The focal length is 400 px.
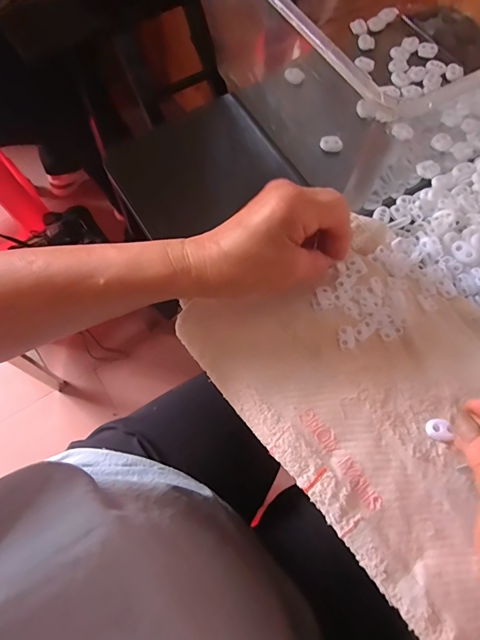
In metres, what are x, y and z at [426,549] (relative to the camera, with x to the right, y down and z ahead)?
(0.123, 0.151, 0.263)

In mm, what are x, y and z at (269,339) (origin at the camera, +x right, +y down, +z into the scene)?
(24, 15, 320)

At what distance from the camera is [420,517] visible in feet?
0.894

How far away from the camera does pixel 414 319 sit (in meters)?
0.326

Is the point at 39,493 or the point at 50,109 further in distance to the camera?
the point at 50,109

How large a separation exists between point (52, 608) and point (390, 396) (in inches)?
9.65

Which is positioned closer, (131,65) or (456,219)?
(456,219)

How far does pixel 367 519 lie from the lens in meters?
0.266

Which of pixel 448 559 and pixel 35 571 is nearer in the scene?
pixel 35 571

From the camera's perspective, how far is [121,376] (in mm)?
1097

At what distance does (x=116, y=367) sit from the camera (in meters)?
1.090

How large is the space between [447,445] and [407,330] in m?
0.090

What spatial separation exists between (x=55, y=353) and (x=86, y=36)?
2.414 ft

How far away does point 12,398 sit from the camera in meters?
1.027

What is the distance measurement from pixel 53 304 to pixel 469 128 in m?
0.438

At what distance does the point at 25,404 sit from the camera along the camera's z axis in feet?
3.410

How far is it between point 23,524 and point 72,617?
5.7 centimetres

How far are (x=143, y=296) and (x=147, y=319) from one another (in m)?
0.798

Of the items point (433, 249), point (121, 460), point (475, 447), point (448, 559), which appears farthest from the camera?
point (121, 460)

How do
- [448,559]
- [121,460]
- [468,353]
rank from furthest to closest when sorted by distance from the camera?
[121,460], [468,353], [448,559]

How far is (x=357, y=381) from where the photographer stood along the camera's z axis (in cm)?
30.9

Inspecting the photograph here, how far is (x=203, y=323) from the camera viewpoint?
1.083 ft

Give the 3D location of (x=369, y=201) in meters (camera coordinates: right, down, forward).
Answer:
(0.120, -0.111, 0.373)
